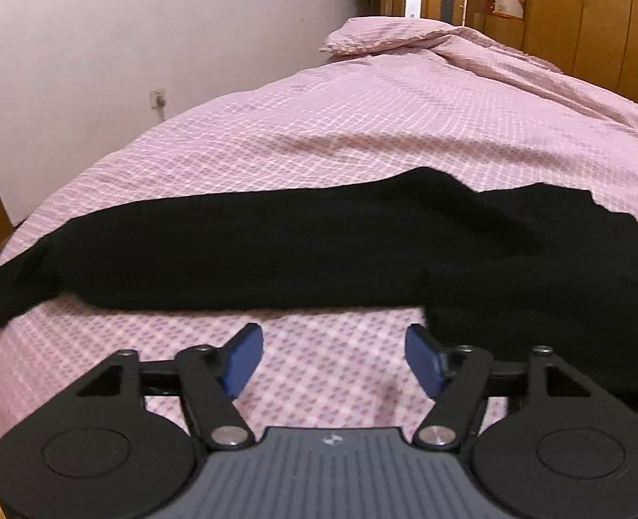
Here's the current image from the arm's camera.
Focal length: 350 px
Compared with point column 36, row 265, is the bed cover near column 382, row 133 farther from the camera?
Yes
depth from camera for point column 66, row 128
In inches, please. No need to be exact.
About 43 inches from the camera.
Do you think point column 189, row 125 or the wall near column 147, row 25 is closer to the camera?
Point column 189, row 125 is closer.
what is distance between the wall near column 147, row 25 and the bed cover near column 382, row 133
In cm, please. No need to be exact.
approx 148 centimetres
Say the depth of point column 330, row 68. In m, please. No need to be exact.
About 0.75 metres.
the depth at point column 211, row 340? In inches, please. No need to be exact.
Point column 211, row 340 sits about 8 inches away.
